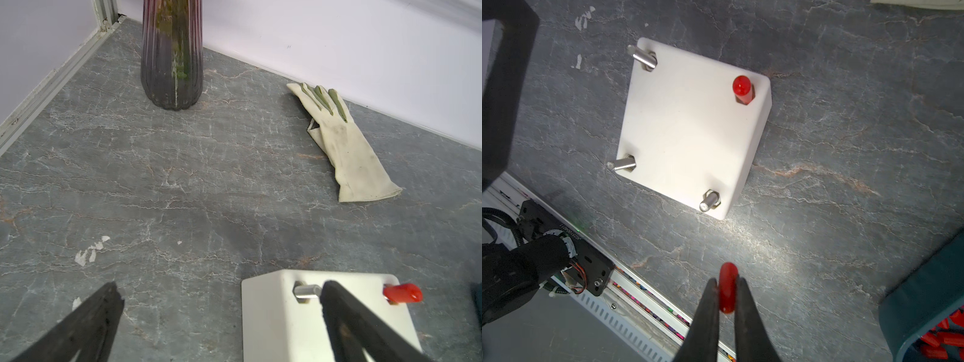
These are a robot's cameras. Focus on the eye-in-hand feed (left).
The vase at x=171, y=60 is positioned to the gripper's left.
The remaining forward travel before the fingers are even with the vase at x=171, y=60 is 267 mm.
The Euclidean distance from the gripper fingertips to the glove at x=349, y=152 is 391 mm.
